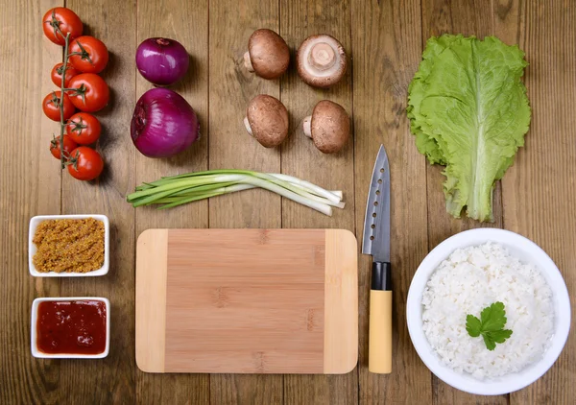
Find the true width of the bowl of white rice at pixel x=477, y=290. Roughly is fine. Answer in a sentence.
The real-world width of the bowl of white rice at pixel x=477, y=290 is close to 18cm.

Find the true width of the brown spice in bowl at pixel x=69, y=246. Roughly is fine. Answer in a sentence.
Edge to edge, the brown spice in bowl at pixel x=69, y=246 spans 8cm.

how long is the green onion at pixel x=232, y=183 actually, not in the image
Roughly is fine. Answer in a sentence.
The estimated length of the green onion at pixel x=232, y=183 is 25cm.

The kitchen knife: how long? Roughly is fine. Answer in a sentence.
The physical length of the kitchen knife comes to roughly 26cm.

Edge to edge, how wide is the square white dish at pixel x=72, y=273? Roughly is fine. Answer in a sentence.
In reality, the square white dish at pixel x=72, y=273 is 9cm wide.

Need depth of the brown spice in bowl at pixel x=69, y=246 from the camera. Roughly is fine. Answer in a sentence.
The scene depth at the brown spice in bowl at pixel x=69, y=246 is 80cm.

